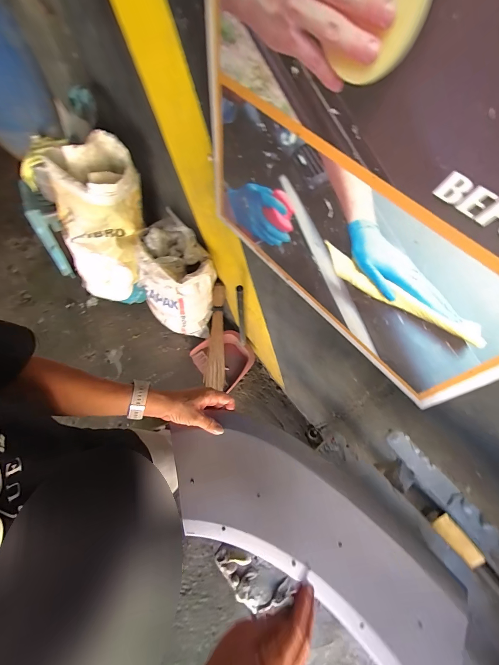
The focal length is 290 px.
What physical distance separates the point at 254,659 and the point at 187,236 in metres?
1.293

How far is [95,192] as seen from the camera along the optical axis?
1125 millimetres

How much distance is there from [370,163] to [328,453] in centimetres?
52.8

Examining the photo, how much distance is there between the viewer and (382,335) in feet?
2.021

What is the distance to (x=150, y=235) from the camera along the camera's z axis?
1245 millimetres

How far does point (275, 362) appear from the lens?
1494mm

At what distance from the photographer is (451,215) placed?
1.290 feet

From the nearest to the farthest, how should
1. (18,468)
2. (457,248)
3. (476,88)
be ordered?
(18,468), (476,88), (457,248)

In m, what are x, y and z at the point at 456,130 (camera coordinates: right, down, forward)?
(0.245, -0.238, 0.338)

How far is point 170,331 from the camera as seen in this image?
5.357 ft

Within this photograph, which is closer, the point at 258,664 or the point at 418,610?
the point at 258,664

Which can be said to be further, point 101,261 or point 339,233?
point 101,261

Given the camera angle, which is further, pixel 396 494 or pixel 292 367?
pixel 292 367

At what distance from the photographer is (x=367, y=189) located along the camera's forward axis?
46.2cm

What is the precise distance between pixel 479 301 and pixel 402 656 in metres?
0.542

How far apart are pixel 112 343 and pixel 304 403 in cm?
110.7

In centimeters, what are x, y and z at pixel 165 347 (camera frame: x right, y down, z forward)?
(-46.9, 8.6, 159.8)

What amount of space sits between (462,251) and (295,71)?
38.8cm

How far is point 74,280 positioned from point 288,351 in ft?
4.553

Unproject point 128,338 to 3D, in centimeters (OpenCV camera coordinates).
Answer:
(-68.6, 3.5, 162.4)

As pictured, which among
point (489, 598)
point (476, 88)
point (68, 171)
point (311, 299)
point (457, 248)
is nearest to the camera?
point (476, 88)

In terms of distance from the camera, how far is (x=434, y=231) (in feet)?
1.383

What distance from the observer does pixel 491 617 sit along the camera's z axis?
1.582 feet
